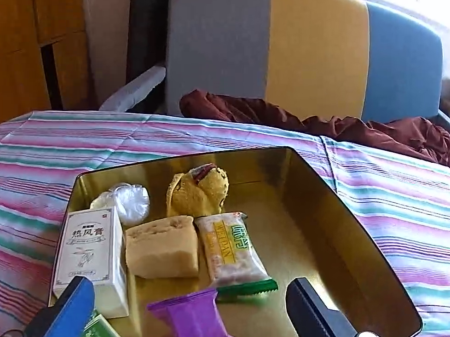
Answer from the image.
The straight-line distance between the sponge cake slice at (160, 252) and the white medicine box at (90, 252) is 6.2 centimetres.
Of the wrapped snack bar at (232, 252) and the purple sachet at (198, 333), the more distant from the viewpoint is the wrapped snack bar.
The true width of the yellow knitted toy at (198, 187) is 6.8 centimetres.
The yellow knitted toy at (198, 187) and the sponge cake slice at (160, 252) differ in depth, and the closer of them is the sponge cake slice.
